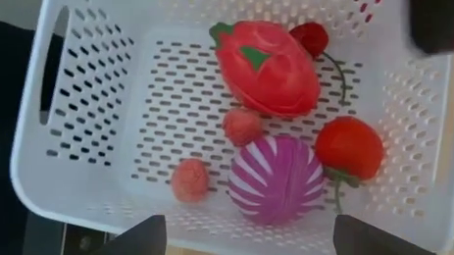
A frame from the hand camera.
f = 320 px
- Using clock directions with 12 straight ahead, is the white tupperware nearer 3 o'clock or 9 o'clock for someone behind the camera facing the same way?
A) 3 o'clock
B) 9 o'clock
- A)
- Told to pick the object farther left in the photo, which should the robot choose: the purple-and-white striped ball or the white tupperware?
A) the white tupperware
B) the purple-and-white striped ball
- B)
